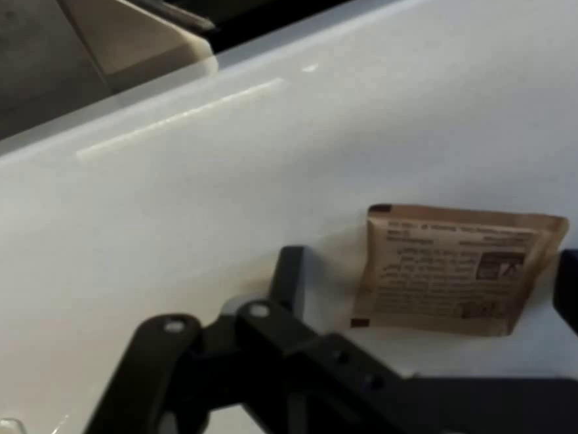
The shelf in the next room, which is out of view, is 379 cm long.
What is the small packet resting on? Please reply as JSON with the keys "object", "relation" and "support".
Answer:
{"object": "brown packet", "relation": "on", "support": "white surface"}
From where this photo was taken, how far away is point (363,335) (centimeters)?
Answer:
17.2cm.
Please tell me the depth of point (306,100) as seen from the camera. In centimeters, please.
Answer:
13.5cm.
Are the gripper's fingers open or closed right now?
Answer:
The gripper's fingers are open, spread apart.
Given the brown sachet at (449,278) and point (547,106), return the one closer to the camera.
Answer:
Point (547,106).
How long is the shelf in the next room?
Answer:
379 cm
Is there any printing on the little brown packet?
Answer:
Yes, the brown packet has dark printing on it.
